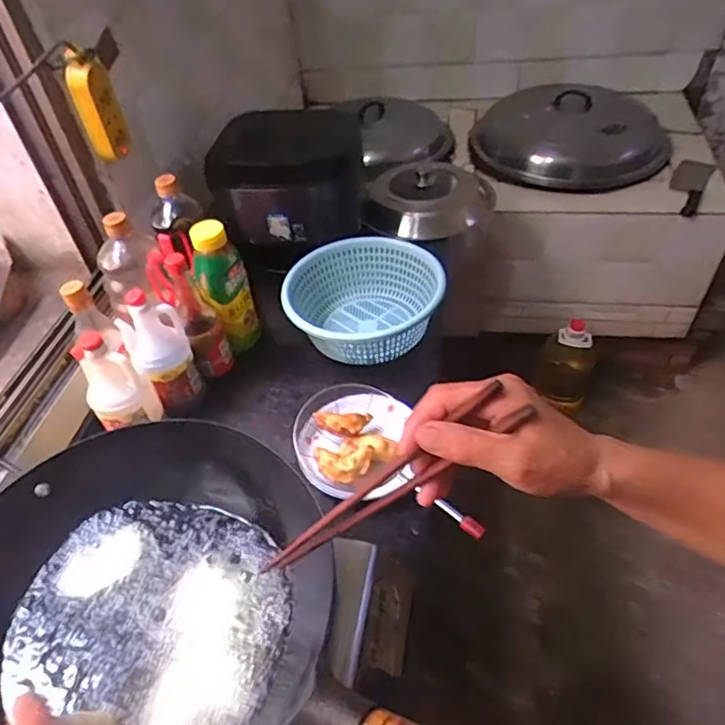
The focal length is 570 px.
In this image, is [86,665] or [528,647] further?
[528,647]

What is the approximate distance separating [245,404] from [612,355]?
1.22 m

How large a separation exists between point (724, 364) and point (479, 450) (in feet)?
5.77

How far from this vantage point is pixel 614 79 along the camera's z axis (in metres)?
1.82

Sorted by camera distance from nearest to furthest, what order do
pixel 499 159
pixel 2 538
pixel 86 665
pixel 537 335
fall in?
pixel 86 665 → pixel 2 538 → pixel 499 159 → pixel 537 335

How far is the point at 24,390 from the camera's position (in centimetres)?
83.9

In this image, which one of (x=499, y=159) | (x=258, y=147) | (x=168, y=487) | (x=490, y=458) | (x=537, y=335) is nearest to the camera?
(x=490, y=458)

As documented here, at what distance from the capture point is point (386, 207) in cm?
127.6

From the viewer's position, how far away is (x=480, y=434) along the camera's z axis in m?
0.35

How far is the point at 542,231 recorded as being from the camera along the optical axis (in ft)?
4.81

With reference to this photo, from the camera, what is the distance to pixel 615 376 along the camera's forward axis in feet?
5.79

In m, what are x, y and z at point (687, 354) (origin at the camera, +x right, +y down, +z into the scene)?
(0.989, -0.025, 1.740)

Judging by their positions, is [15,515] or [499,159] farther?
[499,159]

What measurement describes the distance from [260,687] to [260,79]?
4.263ft

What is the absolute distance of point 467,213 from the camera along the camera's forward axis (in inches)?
51.47

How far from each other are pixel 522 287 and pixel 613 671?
973mm

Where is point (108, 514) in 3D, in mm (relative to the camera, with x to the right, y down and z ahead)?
(-274, 164, 616)

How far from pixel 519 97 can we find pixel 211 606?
1.64m

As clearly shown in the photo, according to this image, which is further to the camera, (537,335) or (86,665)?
(537,335)

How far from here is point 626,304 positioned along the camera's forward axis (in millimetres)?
1597

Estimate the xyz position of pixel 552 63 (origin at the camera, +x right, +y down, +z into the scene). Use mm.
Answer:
(600, -942, 1804)

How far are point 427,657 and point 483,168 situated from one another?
4.122ft

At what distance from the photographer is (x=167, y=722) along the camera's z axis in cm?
47.1
